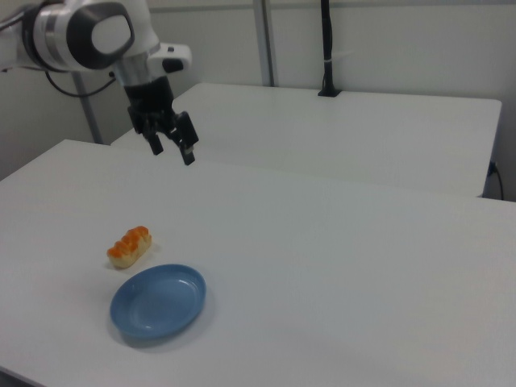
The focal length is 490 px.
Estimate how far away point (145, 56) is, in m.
0.779
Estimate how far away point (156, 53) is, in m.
0.787
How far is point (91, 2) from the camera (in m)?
0.688
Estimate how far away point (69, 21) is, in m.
0.665
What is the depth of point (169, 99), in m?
0.844
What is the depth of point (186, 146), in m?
0.854
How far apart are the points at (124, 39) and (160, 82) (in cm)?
11.5
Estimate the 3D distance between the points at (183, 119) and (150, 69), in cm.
9.9
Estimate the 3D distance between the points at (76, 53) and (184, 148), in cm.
25.6
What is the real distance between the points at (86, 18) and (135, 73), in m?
0.131
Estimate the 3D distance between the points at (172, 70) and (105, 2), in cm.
14.6
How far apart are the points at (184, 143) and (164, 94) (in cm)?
8.8
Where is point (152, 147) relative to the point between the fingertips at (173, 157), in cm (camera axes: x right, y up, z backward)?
-4.2, 2.1, -1.0
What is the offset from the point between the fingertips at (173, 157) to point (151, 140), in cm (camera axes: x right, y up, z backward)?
-4.3, 3.3, -0.5
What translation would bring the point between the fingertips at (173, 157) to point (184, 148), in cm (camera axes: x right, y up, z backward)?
2.8, 1.2, 5.7
